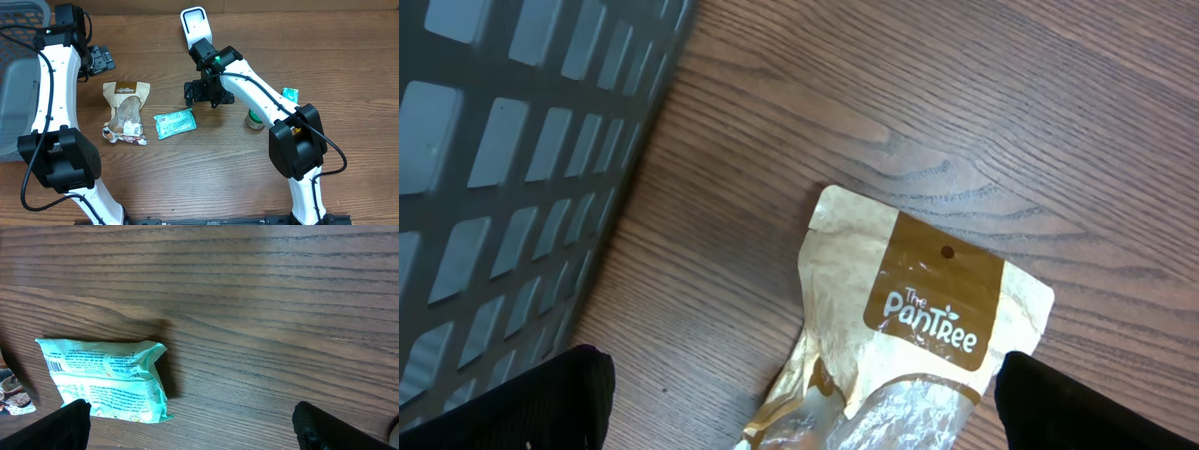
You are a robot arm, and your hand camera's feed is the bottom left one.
TCP to the teal packet at (102, 378) along tool axis: 63 millimeters
hand lateral shift for the teal packet at (102, 378): left by 77 millimeters
